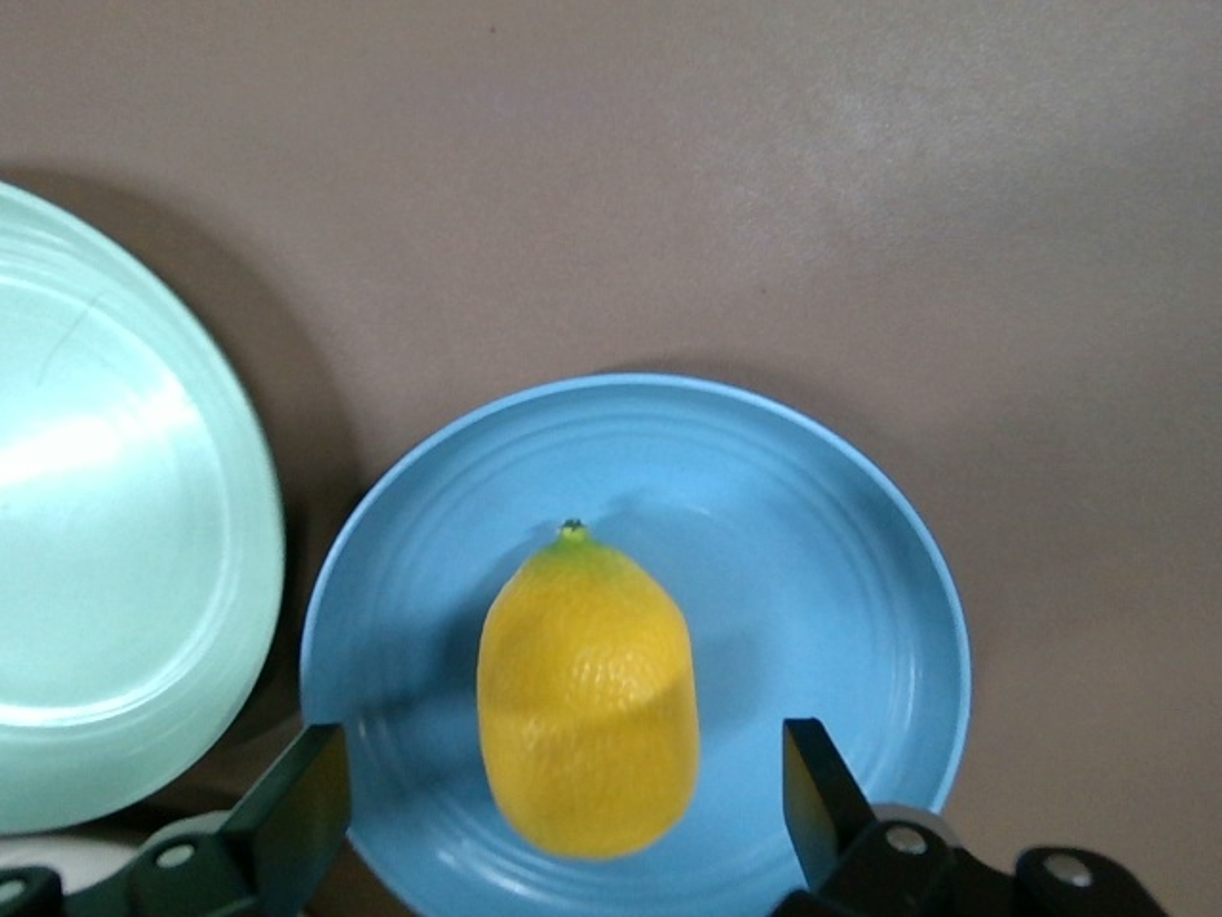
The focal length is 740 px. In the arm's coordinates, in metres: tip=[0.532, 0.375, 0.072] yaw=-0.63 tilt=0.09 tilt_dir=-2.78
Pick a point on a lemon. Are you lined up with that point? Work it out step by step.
Lemon: pixel (583, 679)
Going straight down, the gripper lands at: (571, 705)
Offset right in the picture ≈ 0.002 m
Offset up in the picture ≈ 0.005 m
Picture right, in the arm's axes = (cos(yaw), sin(yaw)) = (cos(-0.63), sin(-0.63)) = (0.808, -0.589)
Picture up, in the arm's axes = (-sin(yaw), cos(yaw)) = (0.589, 0.808)
Move = offset right × picture right + offset up × picture up = 0.002 × (0.808, -0.589) + 0.005 × (0.589, 0.808) = (0.005, 0.003) m
Target = tip + move = (0.532, 0.375) + (0.005, 0.003) = (0.537, 0.378) m
Length of the move = √(0.005² + 0.003²) = 0.006 m
Lined up (within 0.02 m)? 0.006 < 0.02, so yes
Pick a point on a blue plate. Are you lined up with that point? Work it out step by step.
Blue plate: pixel (804, 572)
Going straight down, the gripper lands at: (571, 705)
Offset right in the picture ≈ 0.064 m
Offset up in the picture ≈ 0.016 m
Picture right, in the arm's axes = (cos(yaw), sin(yaw)) = (cos(-0.63), sin(-0.63)) = (0.808, -0.589)
Picture up, in the arm's axes = (-sin(yaw), cos(yaw)) = (0.589, 0.808)
Move = offset right × picture right + offset up × picture up = 0.064 × (0.808, -0.589) + 0.016 × (0.589, 0.808) = (0.061, -0.025) m
Target = tip + move = (0.532, 0.375) + (0.061, -0.025) = (0.593, 0.350) m
Length of the move = √(0.061² + (-0.025)²) = 0.066 m
Lined up (within 0.02 m)? 0.066 ≥ 0.02, so no
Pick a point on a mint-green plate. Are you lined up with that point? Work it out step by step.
Mint-green plate: pixel (142, 526)
Going straight down, the gripper lands at: (571, 705)
Offset right in the picture ≈ -0.136 m
Offset up in the picture ≈ 0.029 m
Picture right, in the arm's axes = (cos(yaw), sin(yaw)) = (cos(-0.63), sin(-0.63)) = (0.808, -0.589)
Picture up, in the arm's axes = (-sin(yaw), cos(yaw)) = (0.589, 0.808)
Move = offset right × picture right + offset up × picture up = -0.136 × (0.808, -0.589) + 0.029 × (0.589, 0.808) = (-0.093, 0.104) m
Target = tip + move = (0.532, 0.375) + (-0.093, 0.104) = (0.439, 0.479) m
Length of the move = √((-0.093)² + 0.104²) = 0.140 m
Lined up (within 0.02 m)? 0.140 ≥ 0.02, so no
